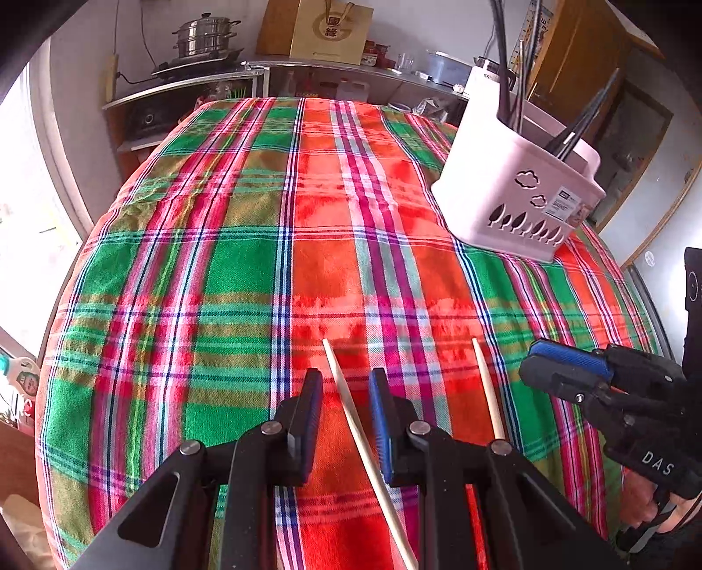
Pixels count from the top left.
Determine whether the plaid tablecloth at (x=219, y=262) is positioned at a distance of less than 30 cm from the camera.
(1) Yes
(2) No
(1)
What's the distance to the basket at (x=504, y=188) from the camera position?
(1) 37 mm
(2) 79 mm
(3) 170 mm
(3)
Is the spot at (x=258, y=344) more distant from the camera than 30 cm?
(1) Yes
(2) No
(2)
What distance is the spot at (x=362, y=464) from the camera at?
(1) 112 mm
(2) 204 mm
(1)
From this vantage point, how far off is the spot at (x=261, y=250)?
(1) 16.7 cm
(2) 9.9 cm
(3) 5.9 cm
(1)
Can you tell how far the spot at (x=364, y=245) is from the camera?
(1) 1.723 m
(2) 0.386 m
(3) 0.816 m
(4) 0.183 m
(4)
